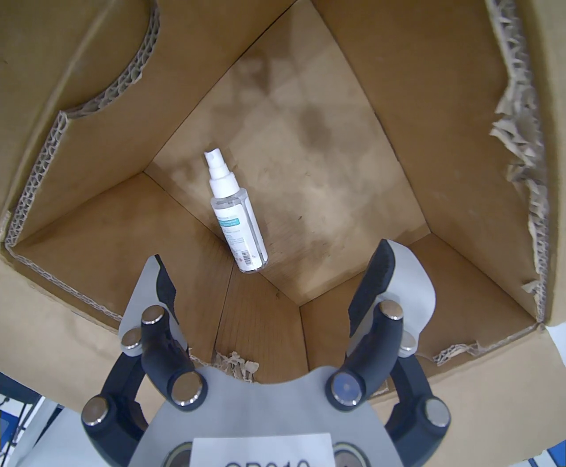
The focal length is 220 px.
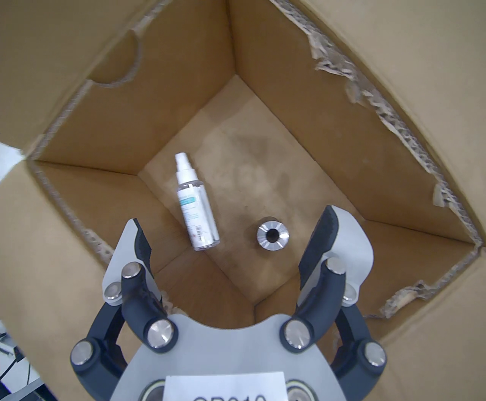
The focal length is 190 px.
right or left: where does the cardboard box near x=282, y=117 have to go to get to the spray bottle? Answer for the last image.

left

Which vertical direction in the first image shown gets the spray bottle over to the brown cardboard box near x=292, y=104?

up

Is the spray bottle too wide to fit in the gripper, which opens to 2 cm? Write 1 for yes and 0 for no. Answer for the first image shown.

1

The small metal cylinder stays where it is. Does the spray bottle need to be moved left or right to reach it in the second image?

right

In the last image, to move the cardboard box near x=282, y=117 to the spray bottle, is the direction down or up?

down

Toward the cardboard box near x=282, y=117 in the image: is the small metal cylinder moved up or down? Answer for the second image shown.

up

